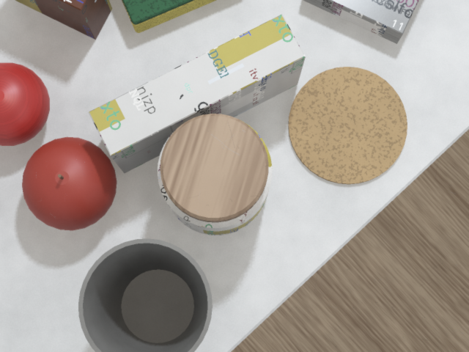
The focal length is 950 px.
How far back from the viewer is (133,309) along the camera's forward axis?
28.99 inches

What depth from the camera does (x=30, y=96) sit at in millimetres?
711

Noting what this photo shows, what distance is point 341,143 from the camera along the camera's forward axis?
29.71 inches

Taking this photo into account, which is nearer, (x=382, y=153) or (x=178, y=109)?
(x=178, y=109)

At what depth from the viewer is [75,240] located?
29.43 inches

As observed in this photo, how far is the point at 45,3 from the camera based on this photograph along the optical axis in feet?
2.388

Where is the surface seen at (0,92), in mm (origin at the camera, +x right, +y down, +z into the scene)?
(-173, -62, 704)

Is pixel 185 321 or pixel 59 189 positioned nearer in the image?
pixel 59 189

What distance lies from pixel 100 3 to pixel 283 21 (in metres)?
0.149

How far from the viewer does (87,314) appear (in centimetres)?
64.1

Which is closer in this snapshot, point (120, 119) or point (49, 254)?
point (120, 119)

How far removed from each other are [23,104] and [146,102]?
0.329 feet

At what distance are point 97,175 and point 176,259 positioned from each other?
0.087m

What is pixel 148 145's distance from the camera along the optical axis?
699mm

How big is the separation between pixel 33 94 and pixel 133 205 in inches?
4.61

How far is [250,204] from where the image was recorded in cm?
65.8

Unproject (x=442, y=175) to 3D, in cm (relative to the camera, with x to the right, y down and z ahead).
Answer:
(31.3, -0.1, 143.1)
